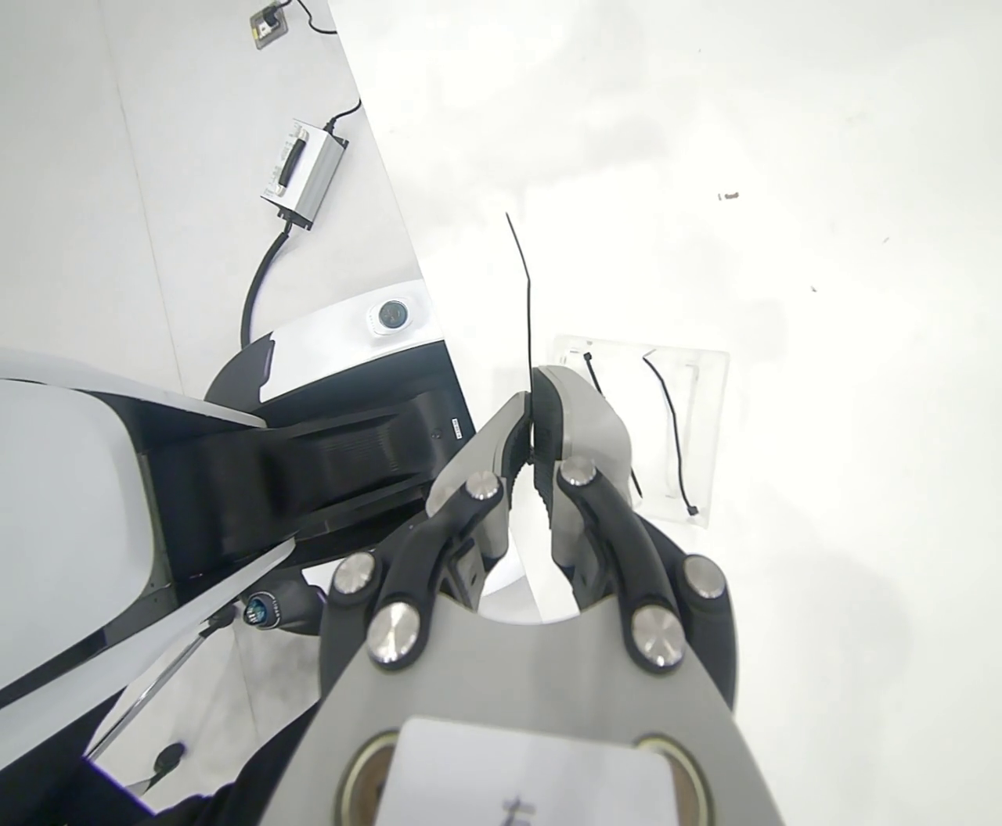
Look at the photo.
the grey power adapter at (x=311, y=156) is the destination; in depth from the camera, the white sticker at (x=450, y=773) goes farther
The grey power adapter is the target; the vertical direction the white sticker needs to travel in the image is up.
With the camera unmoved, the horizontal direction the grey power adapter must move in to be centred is right.
